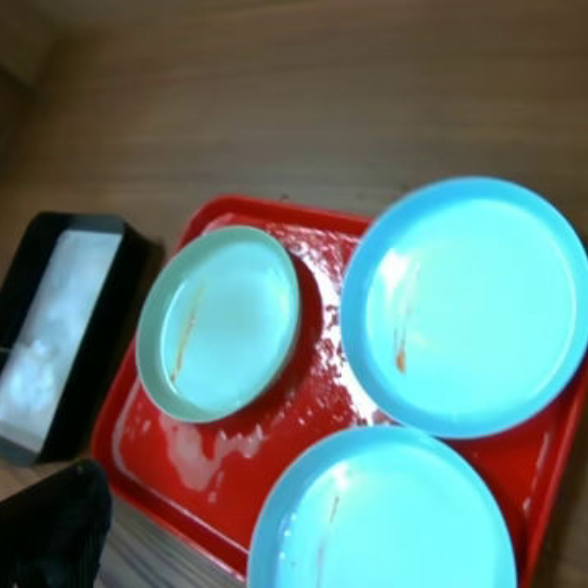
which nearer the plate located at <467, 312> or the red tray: plate
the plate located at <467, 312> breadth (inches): 7
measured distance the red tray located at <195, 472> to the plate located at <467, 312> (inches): 11
